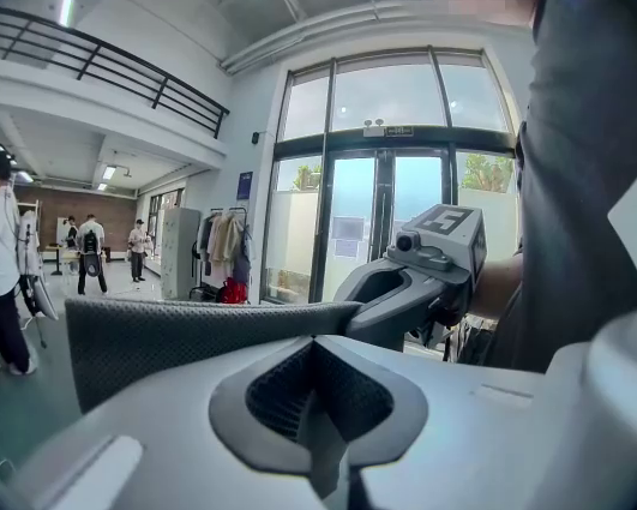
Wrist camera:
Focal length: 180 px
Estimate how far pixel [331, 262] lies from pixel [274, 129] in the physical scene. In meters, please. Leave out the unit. 2.35
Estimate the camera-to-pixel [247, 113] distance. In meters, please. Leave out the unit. 2.57
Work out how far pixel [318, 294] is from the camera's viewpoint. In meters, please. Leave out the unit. 2.48
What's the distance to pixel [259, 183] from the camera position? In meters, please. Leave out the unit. 2.52
